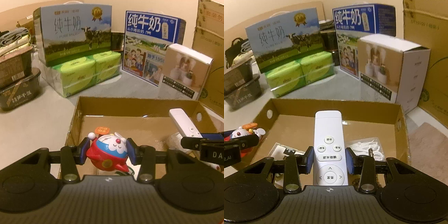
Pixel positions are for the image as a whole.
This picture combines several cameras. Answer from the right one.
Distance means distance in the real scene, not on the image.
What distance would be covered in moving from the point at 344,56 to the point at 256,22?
1.288 metres

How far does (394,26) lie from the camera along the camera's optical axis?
0.956 ft

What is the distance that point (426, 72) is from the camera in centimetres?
26.3

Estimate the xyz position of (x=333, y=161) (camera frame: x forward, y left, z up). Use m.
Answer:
(0.124, 0.002, -0.050)

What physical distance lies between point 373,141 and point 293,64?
0.363 m

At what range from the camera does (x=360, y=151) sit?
220mm

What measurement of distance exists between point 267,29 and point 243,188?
0.472 metres

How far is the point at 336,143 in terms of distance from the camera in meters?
0.139

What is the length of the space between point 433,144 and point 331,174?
10.45 inches

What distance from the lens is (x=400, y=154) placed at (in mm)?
204

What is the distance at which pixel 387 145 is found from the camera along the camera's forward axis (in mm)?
251

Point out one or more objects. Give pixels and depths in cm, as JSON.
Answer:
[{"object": "box", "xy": [330, 107], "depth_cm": 29.8}, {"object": "white remote control", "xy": [329, 146], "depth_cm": 13.6}, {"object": "small white carton", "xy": [286, 150], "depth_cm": 26.3}]

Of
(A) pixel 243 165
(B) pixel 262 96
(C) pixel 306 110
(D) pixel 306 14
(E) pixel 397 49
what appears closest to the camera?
(E) pixel 397 49

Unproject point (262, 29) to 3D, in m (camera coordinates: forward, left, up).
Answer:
(0.320, 0.245, 0.289)

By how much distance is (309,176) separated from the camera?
0.216 meters

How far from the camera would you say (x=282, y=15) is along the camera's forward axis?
32.6cm

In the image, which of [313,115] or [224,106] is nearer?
[313,115]

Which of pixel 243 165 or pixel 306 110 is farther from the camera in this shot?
pixel 306 110
